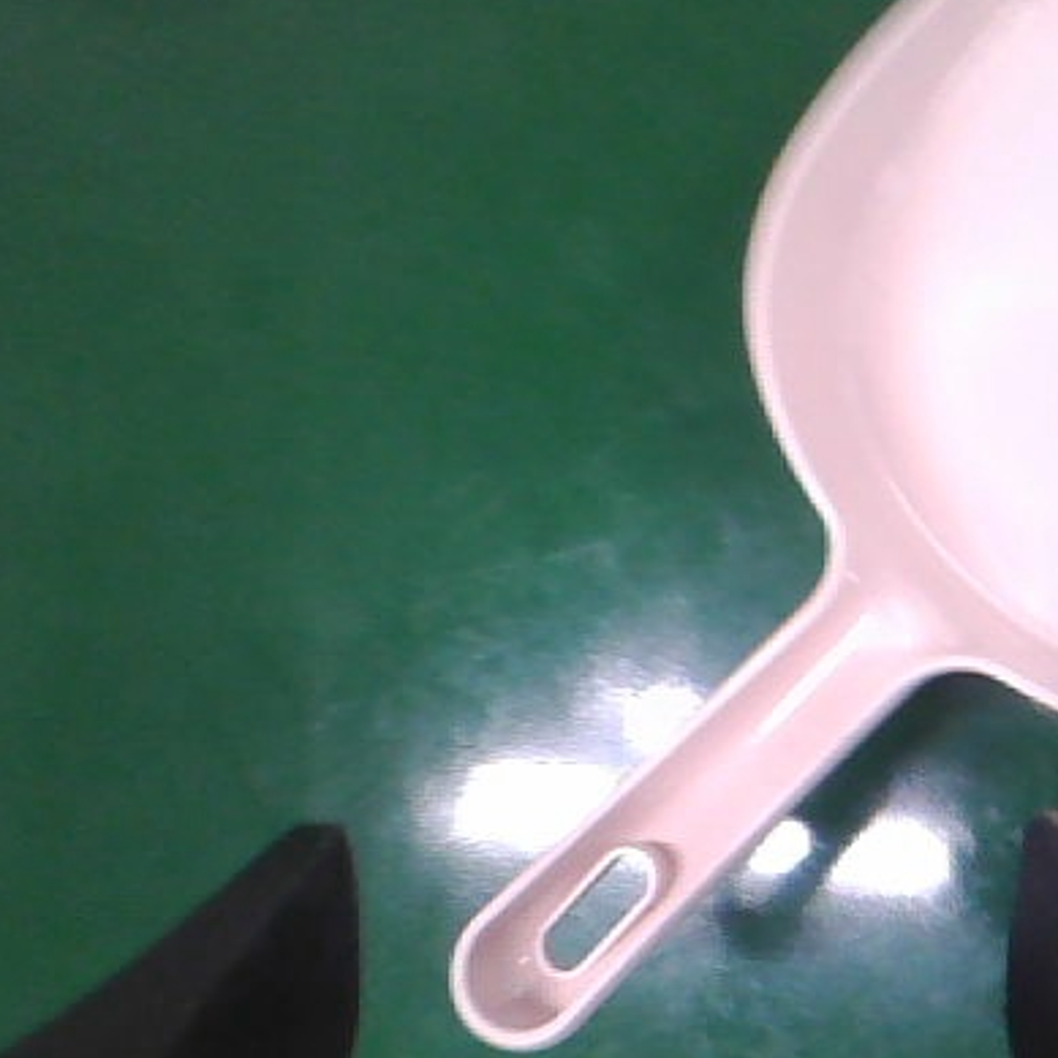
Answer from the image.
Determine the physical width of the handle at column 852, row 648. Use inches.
1.1 inches

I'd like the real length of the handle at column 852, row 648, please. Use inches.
4.9 inches

